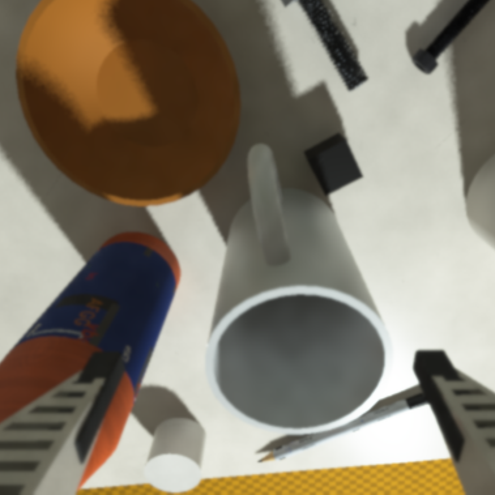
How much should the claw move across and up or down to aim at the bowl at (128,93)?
left by 7.1 centimetres / up by 6.5 centimetres
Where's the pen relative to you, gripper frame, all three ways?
right by 6.2 centimetres / down by 17.2 centimetres / forward by 12.1 centimetres
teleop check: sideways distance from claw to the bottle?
left by 7.3 centimetres
